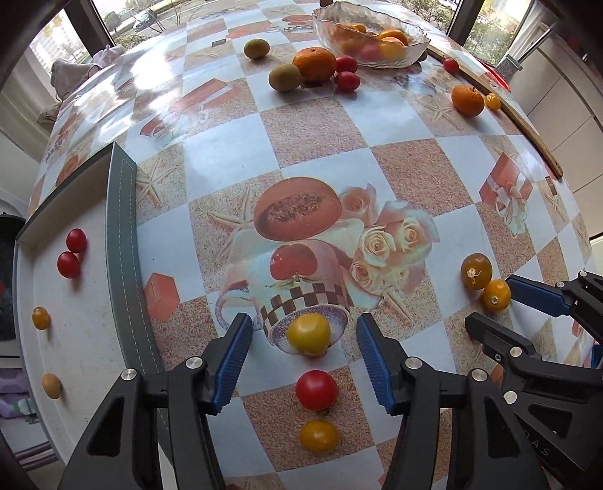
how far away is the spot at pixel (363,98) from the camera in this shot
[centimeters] 16.2 cm.
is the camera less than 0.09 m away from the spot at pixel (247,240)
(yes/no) No.
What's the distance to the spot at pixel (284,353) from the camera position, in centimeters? 12.1 cm.
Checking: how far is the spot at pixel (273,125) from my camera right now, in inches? 6.1 in.
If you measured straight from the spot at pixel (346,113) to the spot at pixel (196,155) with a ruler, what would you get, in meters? 0.121 m.
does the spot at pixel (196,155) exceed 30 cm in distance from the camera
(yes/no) No.
